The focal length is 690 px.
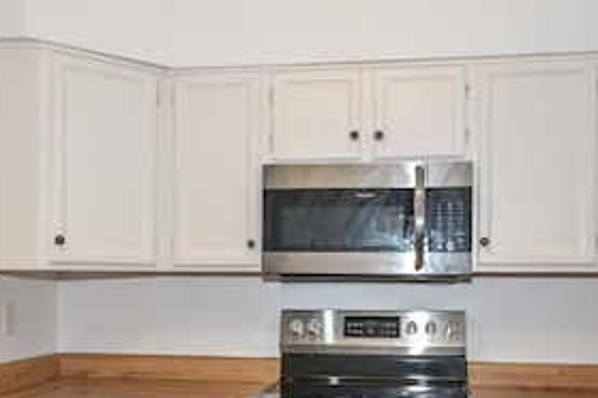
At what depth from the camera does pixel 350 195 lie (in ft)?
7.86

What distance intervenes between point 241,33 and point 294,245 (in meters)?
0.81

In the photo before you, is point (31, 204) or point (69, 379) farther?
point (69, 379)

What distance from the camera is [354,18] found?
100 inches

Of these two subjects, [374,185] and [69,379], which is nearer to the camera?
[374,185]

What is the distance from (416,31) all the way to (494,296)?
1.03 metres

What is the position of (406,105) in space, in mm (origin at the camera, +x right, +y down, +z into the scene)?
(384, -322, 2469)

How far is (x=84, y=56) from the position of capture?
2.51 m

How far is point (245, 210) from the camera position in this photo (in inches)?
100

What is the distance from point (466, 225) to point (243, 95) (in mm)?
941

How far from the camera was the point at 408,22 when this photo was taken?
8.20ft

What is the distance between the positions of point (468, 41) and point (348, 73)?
1.42ft

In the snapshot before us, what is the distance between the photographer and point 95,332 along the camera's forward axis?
295 cm

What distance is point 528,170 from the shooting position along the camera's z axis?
236cm

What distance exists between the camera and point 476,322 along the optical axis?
2.60m

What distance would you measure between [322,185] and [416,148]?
1.17 ft

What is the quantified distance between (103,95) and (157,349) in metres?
1.06

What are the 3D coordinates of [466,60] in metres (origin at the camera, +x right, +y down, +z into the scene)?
(0.59, -0.48, 2.45)

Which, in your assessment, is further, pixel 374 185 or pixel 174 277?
pixel 174 277

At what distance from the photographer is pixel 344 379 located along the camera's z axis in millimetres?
2528

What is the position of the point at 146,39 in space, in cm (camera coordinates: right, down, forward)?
(-54, -56, 261)
